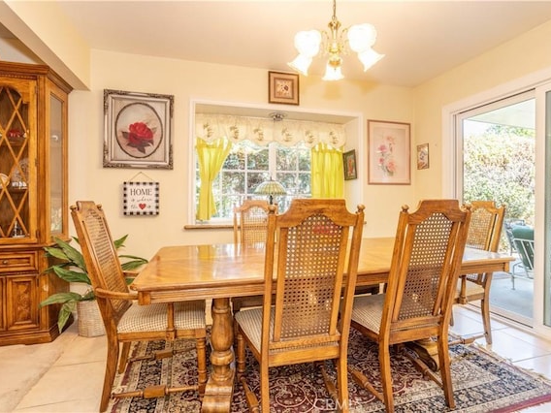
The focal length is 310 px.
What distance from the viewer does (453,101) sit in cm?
329

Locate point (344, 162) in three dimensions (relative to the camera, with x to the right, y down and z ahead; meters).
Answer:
(0.89, -0.56, 3.96)

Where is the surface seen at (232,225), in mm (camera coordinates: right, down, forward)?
(-457, 202, 3369)

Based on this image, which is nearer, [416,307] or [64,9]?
[416,307]

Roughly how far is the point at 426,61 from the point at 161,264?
314 cm

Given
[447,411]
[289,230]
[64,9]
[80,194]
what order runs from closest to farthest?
[289,230] < [447,411] < [64,9] < [80,194]

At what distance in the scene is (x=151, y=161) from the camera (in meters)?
3.13

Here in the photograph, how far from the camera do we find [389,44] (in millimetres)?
2785

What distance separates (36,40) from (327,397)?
2827mm

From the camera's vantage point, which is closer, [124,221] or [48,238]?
[48,238]

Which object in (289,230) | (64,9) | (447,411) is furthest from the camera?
(64,9)

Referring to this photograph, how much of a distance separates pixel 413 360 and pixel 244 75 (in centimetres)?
301

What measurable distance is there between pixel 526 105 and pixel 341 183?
199cm

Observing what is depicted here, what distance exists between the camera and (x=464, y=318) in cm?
280

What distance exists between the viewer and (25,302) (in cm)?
249

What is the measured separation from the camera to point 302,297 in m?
1.36

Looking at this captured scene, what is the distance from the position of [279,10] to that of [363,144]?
1866 mm

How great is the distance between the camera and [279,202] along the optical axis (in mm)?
3876

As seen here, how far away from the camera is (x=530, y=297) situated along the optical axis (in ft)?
8.91

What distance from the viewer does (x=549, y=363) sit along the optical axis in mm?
2033

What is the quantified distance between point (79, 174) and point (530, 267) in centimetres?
416

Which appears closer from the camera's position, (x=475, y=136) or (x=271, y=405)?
(x=271, y=405)

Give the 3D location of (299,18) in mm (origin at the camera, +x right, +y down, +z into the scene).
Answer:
(188, -1461, 2430)
